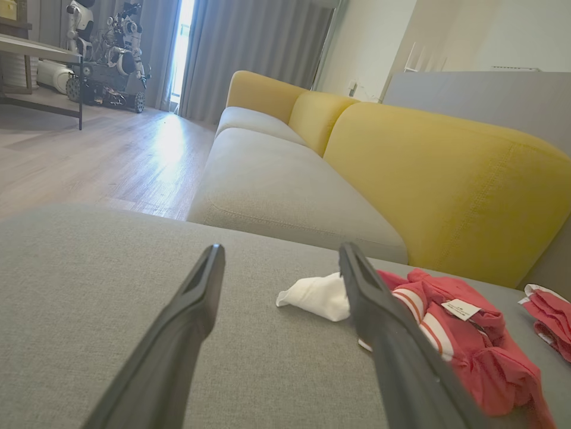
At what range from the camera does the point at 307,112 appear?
2244 millimetres

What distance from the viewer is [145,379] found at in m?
0.06

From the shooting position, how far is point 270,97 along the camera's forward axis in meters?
2.78

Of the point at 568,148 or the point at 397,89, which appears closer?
the point at 568,148

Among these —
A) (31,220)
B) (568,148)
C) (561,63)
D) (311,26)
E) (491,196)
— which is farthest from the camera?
(311,26)

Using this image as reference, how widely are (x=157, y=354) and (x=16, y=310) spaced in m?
0.27

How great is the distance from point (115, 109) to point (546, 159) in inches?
125.51

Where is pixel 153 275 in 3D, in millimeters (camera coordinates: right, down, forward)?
(-146, 68, 314)

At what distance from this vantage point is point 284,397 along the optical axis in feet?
0.74

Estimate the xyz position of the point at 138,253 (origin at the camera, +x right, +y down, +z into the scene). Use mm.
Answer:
(-178, 48, 346)

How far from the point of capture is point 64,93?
269.7 cm

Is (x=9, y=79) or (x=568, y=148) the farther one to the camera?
(x=9, y=79)

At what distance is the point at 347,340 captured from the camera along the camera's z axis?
300 mm

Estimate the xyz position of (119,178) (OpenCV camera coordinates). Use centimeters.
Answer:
(-81.7, -17.7, 141.5)

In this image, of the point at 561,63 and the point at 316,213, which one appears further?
the point at 561,63

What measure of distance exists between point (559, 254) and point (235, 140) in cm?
111.3

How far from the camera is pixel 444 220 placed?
732 mm

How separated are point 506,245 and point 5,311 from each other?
924mm

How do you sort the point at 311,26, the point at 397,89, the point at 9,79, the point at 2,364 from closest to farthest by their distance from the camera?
the point at 2,364
the point at 397,89
the point at 9,79
the point at 311,26

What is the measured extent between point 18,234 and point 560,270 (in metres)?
1.10

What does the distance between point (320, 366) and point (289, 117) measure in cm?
275.3

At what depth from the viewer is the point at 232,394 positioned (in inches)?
8.56

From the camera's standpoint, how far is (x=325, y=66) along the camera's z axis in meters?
3.21
